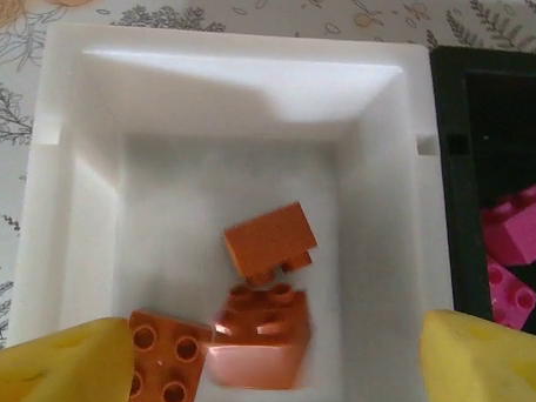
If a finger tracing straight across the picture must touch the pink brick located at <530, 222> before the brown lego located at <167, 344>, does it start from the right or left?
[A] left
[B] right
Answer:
[B]
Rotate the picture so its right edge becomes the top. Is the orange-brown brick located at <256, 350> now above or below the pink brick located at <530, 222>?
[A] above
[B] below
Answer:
[B]
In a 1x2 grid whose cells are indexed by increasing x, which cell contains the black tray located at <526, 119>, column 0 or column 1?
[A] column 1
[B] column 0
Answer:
[A]
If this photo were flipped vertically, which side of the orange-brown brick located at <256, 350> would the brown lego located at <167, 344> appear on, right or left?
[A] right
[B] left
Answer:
[B]
